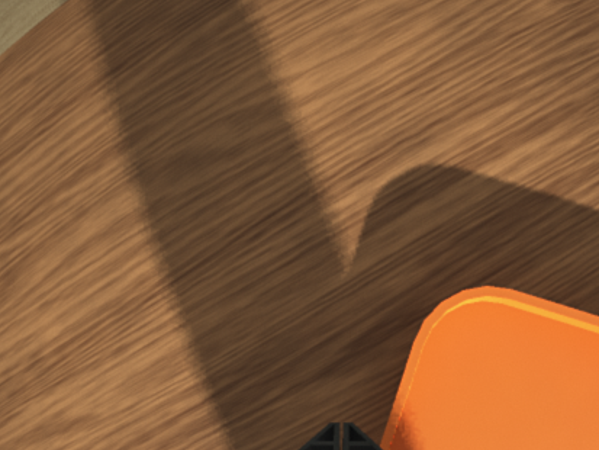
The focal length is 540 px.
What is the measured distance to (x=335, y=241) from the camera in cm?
21.9

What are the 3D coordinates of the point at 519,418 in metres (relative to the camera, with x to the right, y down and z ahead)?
(0.084, 0.072, 0.183)

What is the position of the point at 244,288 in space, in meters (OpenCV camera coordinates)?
(-0.023, 0.026, 0.224)

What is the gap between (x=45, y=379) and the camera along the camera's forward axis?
0.238 meters

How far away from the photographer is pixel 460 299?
182 millimetres

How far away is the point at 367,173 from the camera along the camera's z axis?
223mm

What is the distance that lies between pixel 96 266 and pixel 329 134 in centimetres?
12.5

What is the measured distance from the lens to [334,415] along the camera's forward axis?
7.98 inches

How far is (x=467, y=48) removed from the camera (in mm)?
226

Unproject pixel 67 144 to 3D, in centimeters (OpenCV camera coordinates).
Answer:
(-12.3, -4.5, 26.6)

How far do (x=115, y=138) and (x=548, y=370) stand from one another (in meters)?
0.225

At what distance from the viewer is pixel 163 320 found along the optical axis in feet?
0.753

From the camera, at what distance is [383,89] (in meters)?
0.230

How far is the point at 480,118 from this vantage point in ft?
0.711
